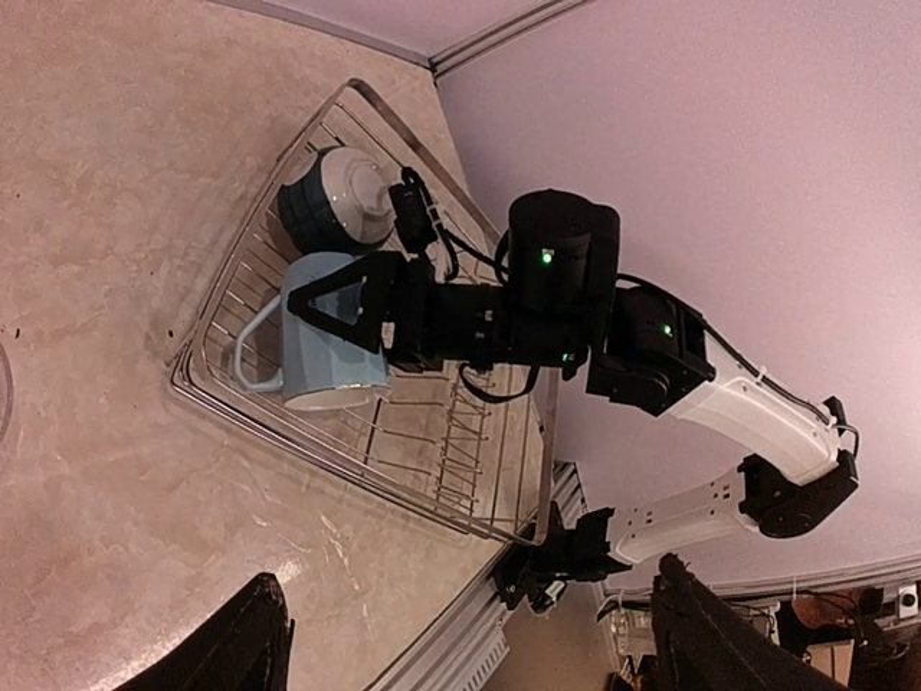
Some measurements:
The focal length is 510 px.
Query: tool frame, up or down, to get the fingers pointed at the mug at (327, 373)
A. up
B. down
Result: B
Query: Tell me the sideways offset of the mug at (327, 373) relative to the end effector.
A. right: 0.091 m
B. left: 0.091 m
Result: B
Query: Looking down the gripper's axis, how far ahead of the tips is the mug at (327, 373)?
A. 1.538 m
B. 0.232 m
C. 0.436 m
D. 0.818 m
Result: B
